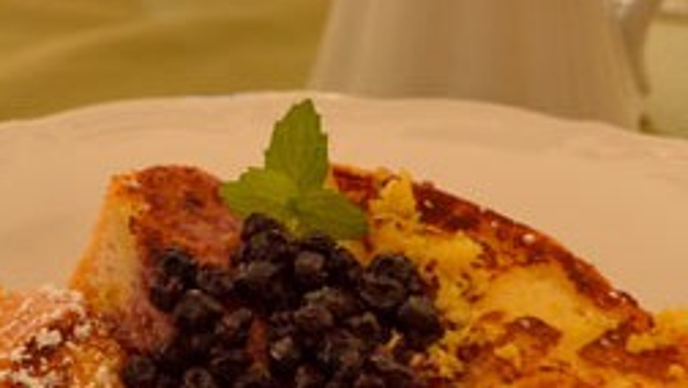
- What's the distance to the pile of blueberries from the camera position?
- 0.404 m
